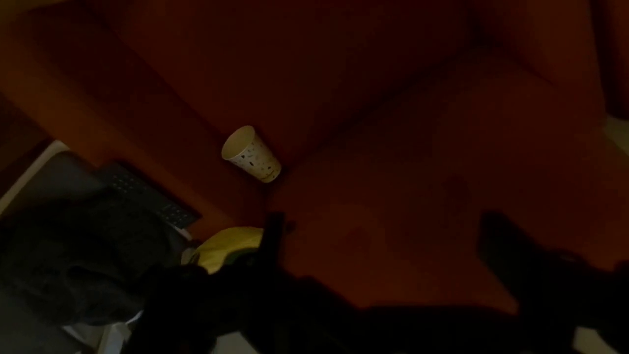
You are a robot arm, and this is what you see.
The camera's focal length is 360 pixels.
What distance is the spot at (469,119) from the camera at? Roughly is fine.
around 601 millimeters
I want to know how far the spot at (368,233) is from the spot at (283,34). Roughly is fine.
around 383 millimeters
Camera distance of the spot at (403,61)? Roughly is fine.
around 684 millimeters
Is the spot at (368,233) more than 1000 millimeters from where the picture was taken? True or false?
false
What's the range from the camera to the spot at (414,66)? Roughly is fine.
around 692 millimeters
